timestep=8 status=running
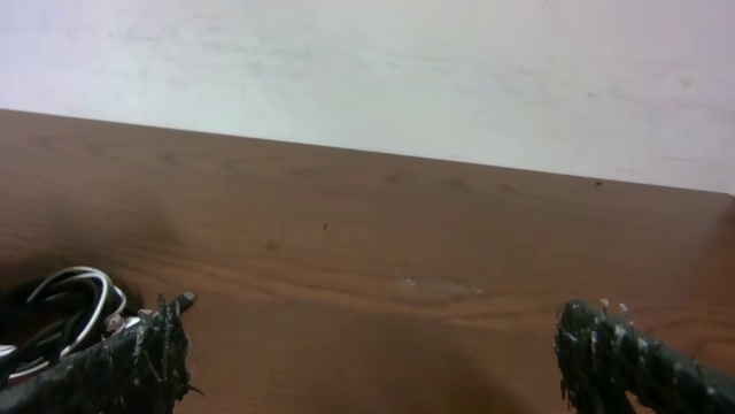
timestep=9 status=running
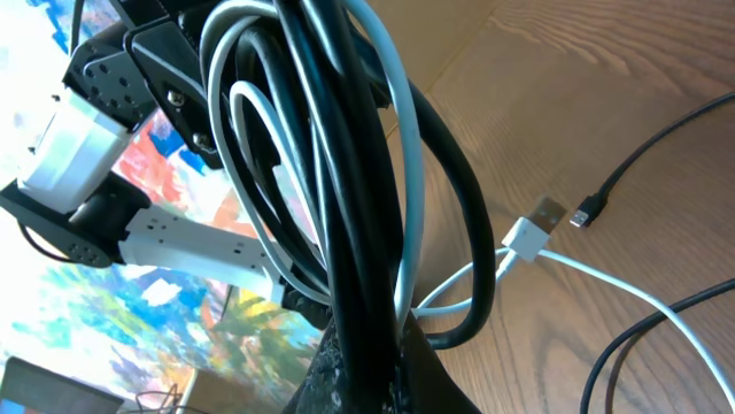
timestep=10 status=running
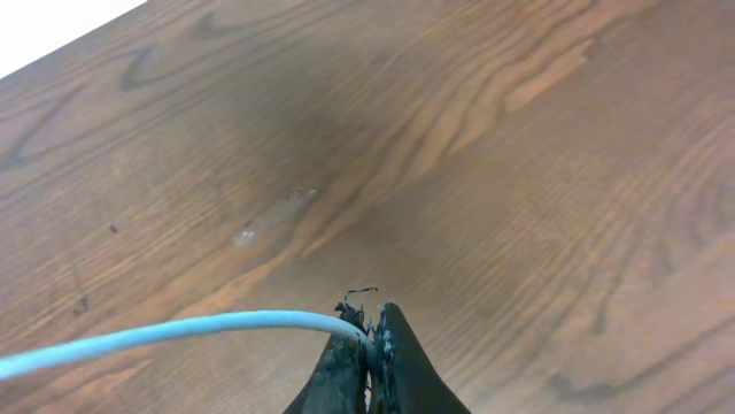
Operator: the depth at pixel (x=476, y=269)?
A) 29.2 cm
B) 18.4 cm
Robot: A
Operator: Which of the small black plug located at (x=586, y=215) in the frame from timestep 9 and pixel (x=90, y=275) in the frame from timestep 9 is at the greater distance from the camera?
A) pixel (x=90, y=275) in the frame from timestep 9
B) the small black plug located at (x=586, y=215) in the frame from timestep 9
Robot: A
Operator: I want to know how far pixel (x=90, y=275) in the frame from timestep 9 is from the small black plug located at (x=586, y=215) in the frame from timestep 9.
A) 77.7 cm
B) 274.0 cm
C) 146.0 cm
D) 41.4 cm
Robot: C
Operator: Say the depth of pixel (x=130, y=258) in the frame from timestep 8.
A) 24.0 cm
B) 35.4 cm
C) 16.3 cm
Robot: B
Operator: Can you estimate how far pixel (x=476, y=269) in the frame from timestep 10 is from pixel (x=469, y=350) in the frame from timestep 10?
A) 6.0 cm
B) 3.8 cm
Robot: A
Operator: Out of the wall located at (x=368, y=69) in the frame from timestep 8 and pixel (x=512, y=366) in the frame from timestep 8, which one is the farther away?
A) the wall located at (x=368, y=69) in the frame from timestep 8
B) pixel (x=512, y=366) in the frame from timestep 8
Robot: A
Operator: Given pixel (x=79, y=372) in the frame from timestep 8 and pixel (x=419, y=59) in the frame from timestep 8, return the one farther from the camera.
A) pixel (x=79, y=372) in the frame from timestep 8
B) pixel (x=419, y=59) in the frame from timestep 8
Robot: B
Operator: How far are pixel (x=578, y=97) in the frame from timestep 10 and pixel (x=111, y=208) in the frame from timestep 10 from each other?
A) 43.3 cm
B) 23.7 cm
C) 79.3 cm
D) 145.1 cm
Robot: A
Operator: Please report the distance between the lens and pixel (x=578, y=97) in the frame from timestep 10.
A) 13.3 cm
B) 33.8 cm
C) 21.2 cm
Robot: B
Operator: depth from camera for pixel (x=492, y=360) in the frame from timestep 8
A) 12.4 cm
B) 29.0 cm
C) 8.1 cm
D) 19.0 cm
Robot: B
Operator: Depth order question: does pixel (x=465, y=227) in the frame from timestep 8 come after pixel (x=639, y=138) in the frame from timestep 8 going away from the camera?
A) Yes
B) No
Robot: B
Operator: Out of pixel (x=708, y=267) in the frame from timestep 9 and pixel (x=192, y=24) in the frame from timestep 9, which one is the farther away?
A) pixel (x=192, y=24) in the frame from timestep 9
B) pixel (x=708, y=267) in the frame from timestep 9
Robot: B
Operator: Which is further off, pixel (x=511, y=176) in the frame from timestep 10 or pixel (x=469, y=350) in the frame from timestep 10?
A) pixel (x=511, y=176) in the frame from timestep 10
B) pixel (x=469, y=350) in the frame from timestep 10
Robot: A
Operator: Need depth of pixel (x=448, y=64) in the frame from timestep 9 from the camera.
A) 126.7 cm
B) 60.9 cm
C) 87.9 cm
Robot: C
